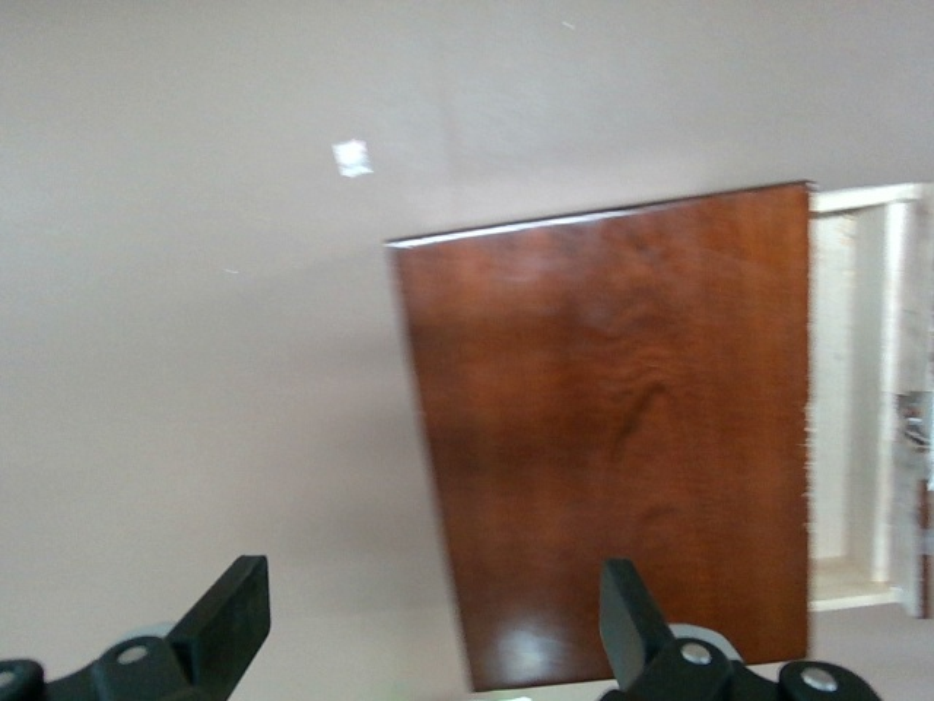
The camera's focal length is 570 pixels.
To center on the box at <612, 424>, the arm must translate right.
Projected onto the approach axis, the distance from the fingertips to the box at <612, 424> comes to 8.2 inches.
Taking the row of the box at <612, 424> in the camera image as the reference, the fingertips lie below it.
